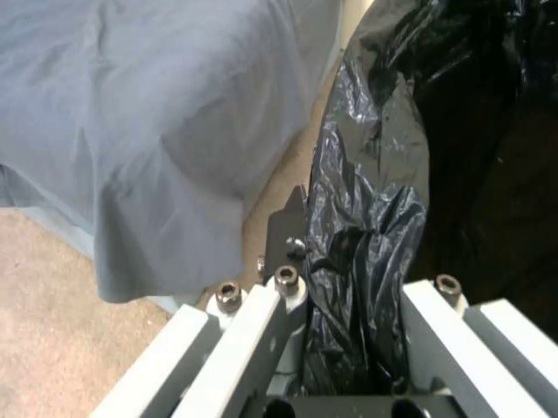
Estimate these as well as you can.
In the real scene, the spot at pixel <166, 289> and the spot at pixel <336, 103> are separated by 302 millimeters, point to point.
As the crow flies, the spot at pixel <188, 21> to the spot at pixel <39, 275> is 490 millimeters.
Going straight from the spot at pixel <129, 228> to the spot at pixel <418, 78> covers 277 millimeters.
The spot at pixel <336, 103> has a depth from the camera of 126 millimeters.
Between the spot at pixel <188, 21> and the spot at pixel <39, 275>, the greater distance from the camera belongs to the spot at pixel <39, 275>.
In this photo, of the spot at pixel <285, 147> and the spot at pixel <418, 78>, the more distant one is the spot at pixel <285, 147>.
